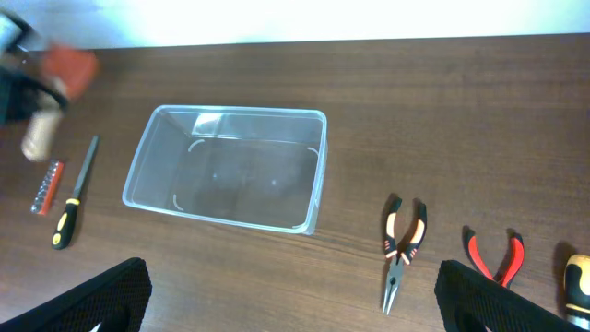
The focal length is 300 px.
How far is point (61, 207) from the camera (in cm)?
63.7
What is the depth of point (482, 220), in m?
0.432
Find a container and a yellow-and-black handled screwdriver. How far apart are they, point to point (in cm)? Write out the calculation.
Container: pixel (228, 165), depth ≈ 57.2 cm
Yellow-and-black handled screwdriver: pixel (64, 230), depth ≈ 59.0 cm
Difference in the image plane ≈ 35.5 cm
Depth difference = 59.0 − 57.2 = 1.8 cm
Total distance = √(difference in the image plane² + depth difference²) = √(35.5² + 1.8²) = 35.5 cm
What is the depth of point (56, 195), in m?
0.653
